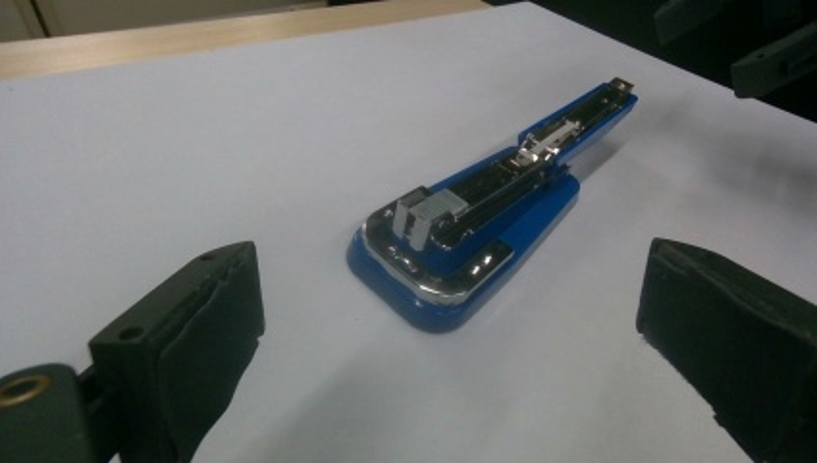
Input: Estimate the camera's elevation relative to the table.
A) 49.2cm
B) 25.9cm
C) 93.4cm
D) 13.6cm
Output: D
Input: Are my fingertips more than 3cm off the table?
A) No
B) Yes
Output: B
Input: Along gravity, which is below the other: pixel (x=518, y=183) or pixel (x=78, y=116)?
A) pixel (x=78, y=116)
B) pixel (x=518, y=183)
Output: A
